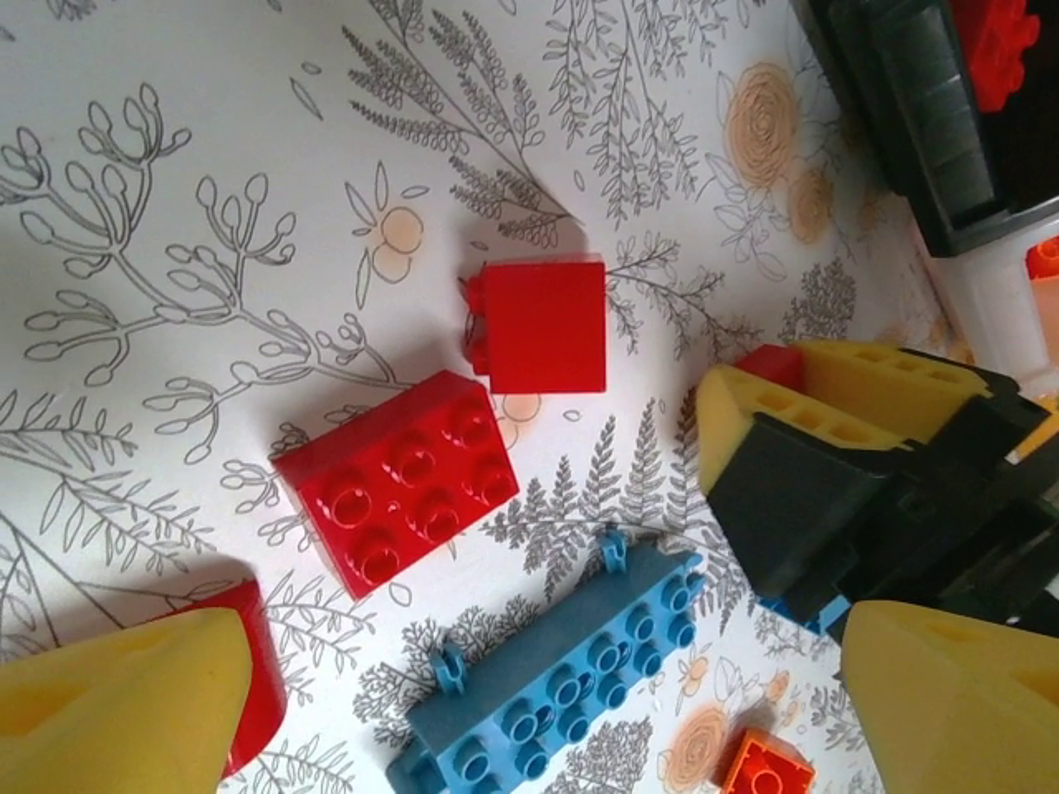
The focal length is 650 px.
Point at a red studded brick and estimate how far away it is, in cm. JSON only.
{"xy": [397, 480], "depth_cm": 14.0}
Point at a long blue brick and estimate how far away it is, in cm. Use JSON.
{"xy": [563, 687], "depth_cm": 18.3}
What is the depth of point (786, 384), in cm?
22.3
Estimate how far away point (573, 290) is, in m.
0.151
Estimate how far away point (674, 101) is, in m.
0.192
